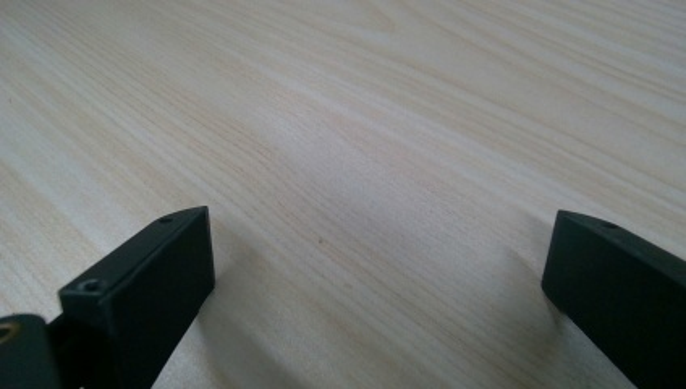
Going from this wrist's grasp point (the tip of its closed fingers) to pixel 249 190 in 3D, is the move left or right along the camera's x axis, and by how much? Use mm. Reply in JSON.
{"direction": "left", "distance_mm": 38}

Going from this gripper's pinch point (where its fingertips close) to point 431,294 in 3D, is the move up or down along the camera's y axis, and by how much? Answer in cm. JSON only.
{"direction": "down", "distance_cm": 2.1}

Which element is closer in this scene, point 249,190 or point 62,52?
point 249,190

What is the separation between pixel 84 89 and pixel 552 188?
170 mm

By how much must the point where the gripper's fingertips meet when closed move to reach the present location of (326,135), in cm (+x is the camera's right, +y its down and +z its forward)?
(-1.5, -2.7, 0.9)

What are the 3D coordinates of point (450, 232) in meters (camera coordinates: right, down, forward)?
(0.033, 0.012, 0.106)

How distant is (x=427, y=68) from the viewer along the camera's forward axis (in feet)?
0.446

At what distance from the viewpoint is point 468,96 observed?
13.0cm

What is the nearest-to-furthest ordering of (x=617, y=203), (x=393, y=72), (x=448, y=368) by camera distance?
1. (x=448, y=368)
2. (x=617, y=203)
3. (x=393, y=72)

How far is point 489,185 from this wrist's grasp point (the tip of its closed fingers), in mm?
40

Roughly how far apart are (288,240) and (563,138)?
100mm

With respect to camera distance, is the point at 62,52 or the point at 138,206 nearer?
the point at 138,206

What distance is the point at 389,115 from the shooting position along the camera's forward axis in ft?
0.412

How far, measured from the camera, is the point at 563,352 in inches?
3.60

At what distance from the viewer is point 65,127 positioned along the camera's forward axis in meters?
0.123

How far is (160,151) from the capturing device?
0.119 metres

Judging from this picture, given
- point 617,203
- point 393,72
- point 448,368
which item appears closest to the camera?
point 448,368

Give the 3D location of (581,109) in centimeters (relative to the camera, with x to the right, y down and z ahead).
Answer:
(8.7, -3.1, 12.7)

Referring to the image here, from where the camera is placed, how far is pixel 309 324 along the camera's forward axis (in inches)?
3.72

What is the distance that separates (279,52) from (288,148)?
0.046 metres

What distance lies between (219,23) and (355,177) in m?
0.093

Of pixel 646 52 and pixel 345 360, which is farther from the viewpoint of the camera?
pixel 646 52

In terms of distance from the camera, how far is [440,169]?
0.116 meters

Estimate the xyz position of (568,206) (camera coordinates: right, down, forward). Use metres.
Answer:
(0.071, 0.004, 0.110)

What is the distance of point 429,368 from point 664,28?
0.169 meters

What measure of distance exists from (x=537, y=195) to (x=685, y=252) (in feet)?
0.142

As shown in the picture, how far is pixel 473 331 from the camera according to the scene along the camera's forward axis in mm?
94
